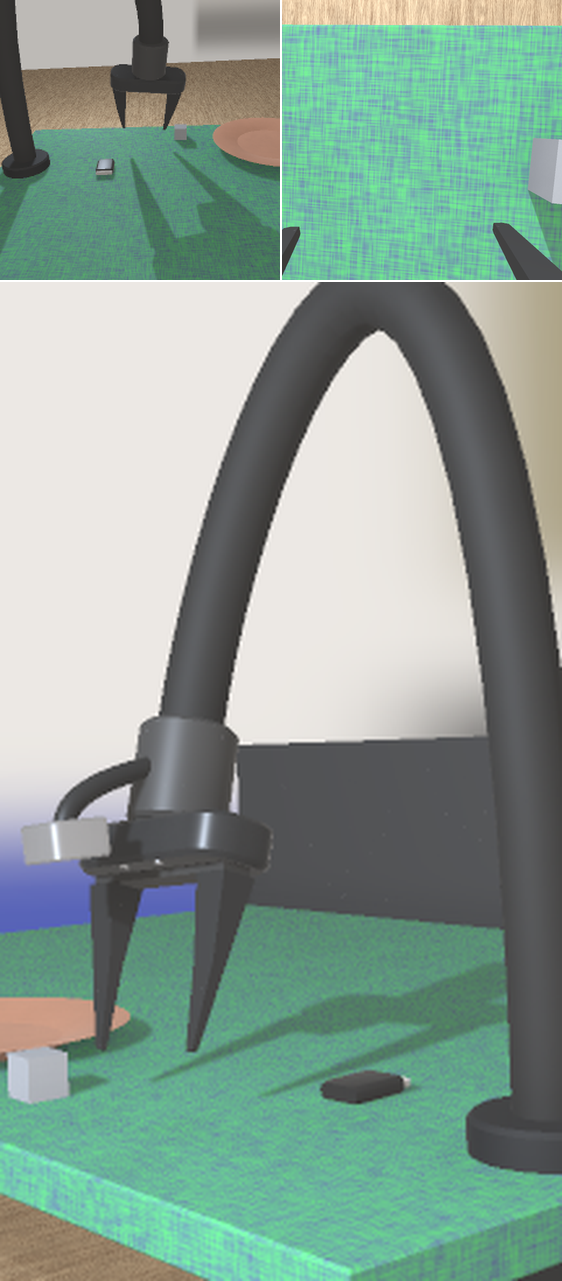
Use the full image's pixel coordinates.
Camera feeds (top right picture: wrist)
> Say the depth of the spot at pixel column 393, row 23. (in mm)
791 millimetres
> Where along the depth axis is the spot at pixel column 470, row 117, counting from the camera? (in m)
0.149 metres
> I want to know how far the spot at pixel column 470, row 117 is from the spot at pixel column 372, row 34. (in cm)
7.0 centimetres
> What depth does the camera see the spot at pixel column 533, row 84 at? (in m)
0.148 metres
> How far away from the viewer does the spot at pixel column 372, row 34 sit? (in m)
0.148 metres
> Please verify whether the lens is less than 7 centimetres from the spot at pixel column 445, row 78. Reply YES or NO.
NO
